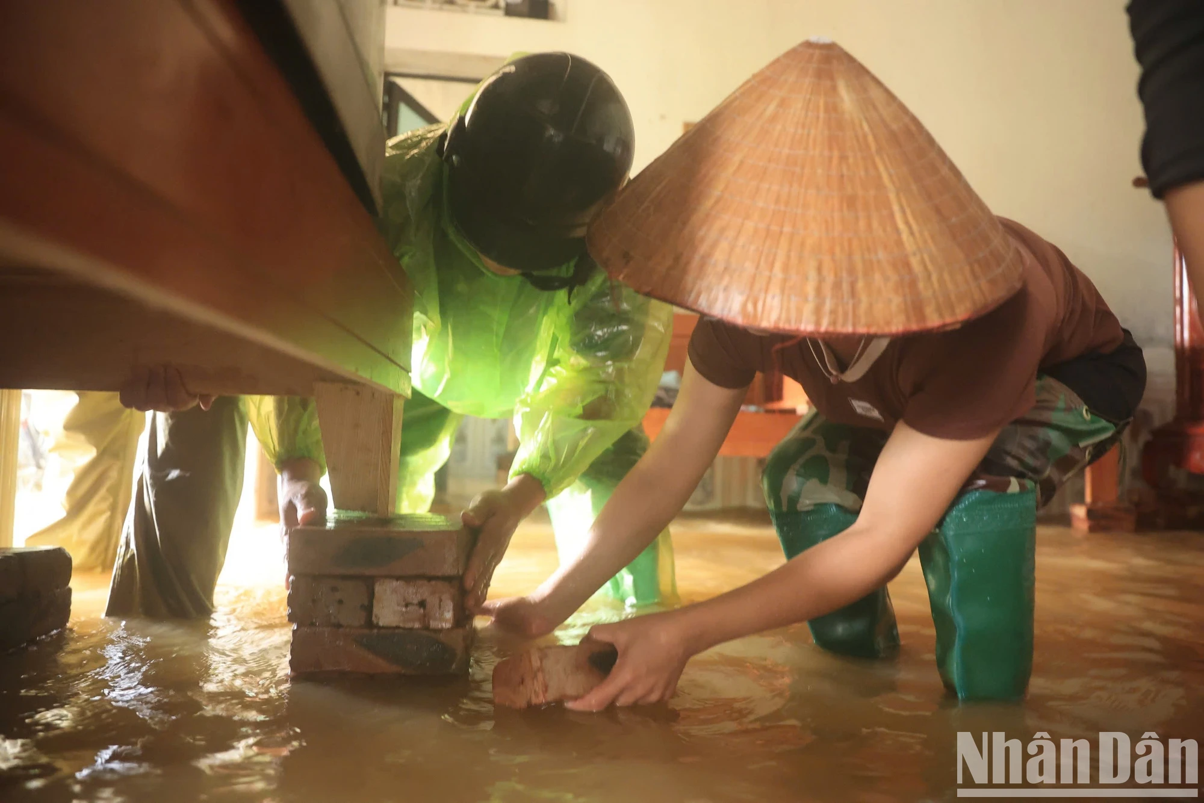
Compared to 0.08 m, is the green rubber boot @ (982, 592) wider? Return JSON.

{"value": true}

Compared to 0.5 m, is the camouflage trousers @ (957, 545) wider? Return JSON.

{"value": false}

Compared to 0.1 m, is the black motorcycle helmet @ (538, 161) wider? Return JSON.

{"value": true}

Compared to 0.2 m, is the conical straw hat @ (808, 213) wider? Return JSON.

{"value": true}

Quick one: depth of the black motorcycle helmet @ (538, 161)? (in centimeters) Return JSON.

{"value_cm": 151.2}

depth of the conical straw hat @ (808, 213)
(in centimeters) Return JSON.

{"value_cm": 108.6}

